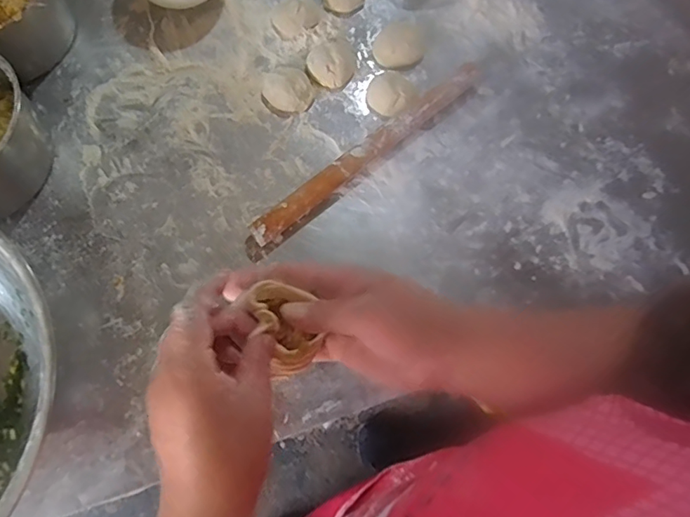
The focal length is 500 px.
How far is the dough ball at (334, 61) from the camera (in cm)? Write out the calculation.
Opposite edges: (305, 65), (357, 65)
Real size: about 7.3 cm
Size in the image = 357 - 305 = 52 px
Depth = focal length * real size / size in the image = 500 * 7.3 / 52 = 70.2 cm
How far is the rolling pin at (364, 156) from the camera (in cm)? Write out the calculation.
Opposite edges: (254, 241), (479, 71)
Real size: about 36.4 cm
Size in the image = sqrt((479 - 254)^2 + (241 - 71)^2) = 282 px
Depth = focal length * real size / size in the image = 500 * 36.4 / 282 = 64.5 cm
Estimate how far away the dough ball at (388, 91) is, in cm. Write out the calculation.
Opposite edges: (405, 76), (370, 111)
Real size: about 6.8 cm
Size in the image = sqrt((405 - 370)^2 + (111 - 76)^2) = 49 px
Depth = focal length * real size / size in the image = 500 * 6.8 / 49 = 69.4 cm
